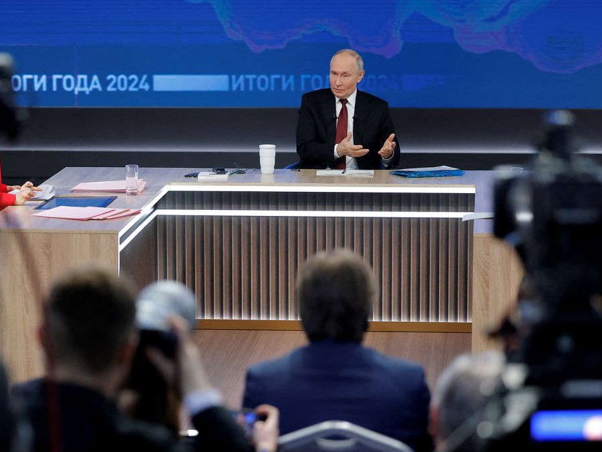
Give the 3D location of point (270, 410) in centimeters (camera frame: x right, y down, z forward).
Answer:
(-6, 36, 400)

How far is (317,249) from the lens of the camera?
10024mm

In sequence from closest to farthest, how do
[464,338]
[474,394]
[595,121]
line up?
[474,394]
[464,338]
[595,121]

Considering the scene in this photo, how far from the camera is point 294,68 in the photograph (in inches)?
521

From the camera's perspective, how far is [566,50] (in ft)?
42.3

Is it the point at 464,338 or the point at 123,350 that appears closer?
the point at 123,350

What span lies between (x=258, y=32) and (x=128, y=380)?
32.6 feet

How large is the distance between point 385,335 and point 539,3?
354 cm

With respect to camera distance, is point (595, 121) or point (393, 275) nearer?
point (393, 275)

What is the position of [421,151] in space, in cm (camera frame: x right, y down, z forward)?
(78, -48, 1329)

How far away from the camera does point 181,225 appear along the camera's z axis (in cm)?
1007

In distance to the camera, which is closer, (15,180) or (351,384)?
(351,384)

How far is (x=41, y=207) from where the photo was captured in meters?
8.71

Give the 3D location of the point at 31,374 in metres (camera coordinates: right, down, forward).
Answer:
(-1.06, 0.58, 8.05)

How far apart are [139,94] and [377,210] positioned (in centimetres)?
387

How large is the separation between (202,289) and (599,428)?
7685 mm

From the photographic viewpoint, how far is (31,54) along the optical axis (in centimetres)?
1350

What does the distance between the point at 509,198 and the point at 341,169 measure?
7.68 metres

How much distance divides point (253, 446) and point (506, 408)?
4.20 ft

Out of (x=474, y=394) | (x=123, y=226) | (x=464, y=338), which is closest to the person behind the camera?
(x=474, y=394)

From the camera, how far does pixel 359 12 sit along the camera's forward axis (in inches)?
511

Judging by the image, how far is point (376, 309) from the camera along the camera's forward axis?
1017cm

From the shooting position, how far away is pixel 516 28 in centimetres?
1291
